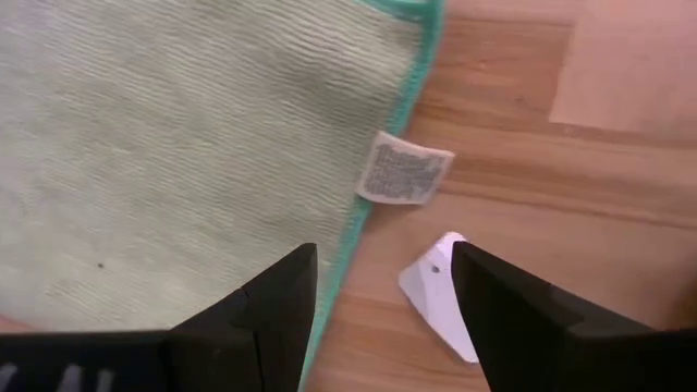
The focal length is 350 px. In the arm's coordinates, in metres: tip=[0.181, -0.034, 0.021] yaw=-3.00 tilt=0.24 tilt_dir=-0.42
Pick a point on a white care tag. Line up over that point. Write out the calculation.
White care tag: pixel (407, 167)
Going straight down, the gripper lands at: (398, 222)
Gap right in the picture ≈ 0.003 m
Gap up in the picture ≈ 0.023 m
Picture right, in the arm's axes = (cos(yaw), sin(yaw)) = (cos(-3.00), sin(-3.00)) = (-0.990, -0.141)
Picture up, in the arm's axes = (-sin(yaw), cos(yaw)) = (0.141, -0.990)
Move = gap right · picture right + gap up · picture up = 0.003 · (-0.990, -0.141) + 0.023 · (0.141, -0.990) = (0.000, -0.023) m
New position = tip + move = (0.181, -0.034) + (0.000, -0.023) = (0.181, -0.057) m
Length of the move = √(0.000² + (-0.023)²) = 0.023 m
Lined up already (within 0.02 m)? 0.023 ≥ 0.02, so no
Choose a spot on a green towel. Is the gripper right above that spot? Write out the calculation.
Green towel: pixel (197, 109)
Going straight down, the gripper lands at: (398, 222)
Gap right in the picture ≈ -0.084 m
Gap up in the picture ≈ 0.044 m
Picture right, in the arm's axes = (cos(yaw), sin(yaw)) = (cos(-3.00), sin(-3.00)) = (-0.990, -0.141)
Picture up, in the arm's axes = (-sin(yaw), cos(yaw)) = (0.141, -0.990)
Move = gap right · picture right + gap up · picture up = -0.084 · (-0.990, -0.141) + 0.044 · (0.141, -0.990) = (0.089, -0.032) m
New position = tip + move = (0.181, -0.034) + (0.089, -0.032) = (0.270, -0.066) m
Length of the move = √(0.089² + (-0.032)²) = 0.095 m
Lined up (within 0.02 m)? 0.095 ≥ 0.02, so no
